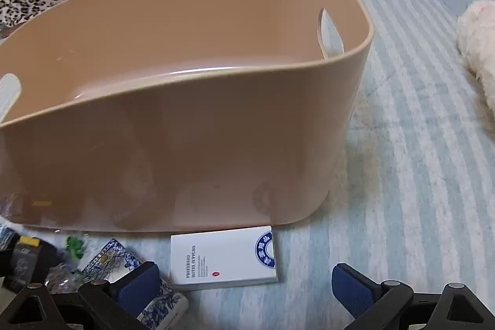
### Is the white box's width under 0.01 m? Return JSON.
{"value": false}

### Determine the length of the white box. Give it in meters. Roughly is fine. Return JSON.
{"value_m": 0.06}

### How far is it from the white box at x=221, y=257 over to the tan plastic basket at x=157, y=158? Give it in meters. Roughly is fine. Return JSON.
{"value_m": 0.07}

### Is the tan plastic basket nearer the camera than the blue-patterned packet, or is it the reverse? Return JSON.
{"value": "tan plastic basket"}

